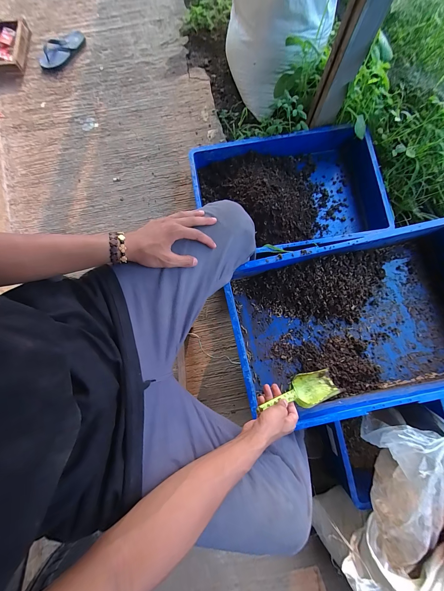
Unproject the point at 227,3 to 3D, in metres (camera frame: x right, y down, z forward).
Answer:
(0.026, -1.391, 1.171)

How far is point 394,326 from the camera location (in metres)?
0.762

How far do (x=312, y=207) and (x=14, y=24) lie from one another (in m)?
1.653

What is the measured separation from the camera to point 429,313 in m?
0.763

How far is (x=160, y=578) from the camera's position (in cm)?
27.7

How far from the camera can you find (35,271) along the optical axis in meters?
0.347

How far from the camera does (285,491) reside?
431 millimetres

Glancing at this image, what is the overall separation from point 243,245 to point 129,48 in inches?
53.70

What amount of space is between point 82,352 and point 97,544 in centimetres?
22.2

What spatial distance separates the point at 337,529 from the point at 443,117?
1345 millimetres

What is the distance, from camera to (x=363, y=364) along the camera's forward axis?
28.88 inches

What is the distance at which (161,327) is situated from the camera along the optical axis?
42.0 centimetres

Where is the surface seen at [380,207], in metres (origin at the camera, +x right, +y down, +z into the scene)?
(0.606, -0.336, 0.942)

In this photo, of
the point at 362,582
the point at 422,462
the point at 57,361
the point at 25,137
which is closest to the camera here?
the point at 57,361

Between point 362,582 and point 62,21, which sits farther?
point 62,21

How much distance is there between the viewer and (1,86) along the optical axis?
1.204 metres

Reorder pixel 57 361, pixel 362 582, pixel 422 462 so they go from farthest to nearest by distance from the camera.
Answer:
pixel 362 582
pixel 422 462
pixel 57 361

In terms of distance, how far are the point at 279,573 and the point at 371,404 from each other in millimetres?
695

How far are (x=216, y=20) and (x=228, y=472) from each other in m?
1.824

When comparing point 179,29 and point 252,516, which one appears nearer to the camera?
point 252,516

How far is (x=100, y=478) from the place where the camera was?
329mm

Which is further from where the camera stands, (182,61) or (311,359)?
(182,61)

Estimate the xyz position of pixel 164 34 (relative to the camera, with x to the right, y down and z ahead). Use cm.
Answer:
(-28.0, -127.9, 120.6)
